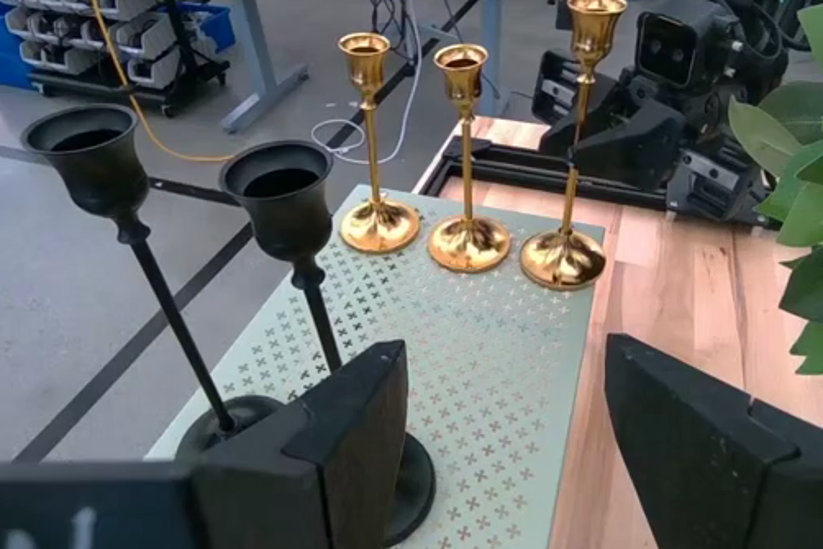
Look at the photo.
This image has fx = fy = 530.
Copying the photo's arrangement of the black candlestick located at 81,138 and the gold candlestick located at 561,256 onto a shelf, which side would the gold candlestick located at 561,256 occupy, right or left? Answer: Right.
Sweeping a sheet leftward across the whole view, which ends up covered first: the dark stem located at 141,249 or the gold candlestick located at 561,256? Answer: The gold candlestick.
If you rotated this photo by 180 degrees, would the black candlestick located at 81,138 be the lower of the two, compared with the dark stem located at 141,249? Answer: Yes.
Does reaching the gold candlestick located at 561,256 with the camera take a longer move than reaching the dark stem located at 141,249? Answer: Yes.
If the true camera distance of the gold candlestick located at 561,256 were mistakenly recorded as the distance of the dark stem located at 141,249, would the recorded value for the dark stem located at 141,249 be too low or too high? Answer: Too high.
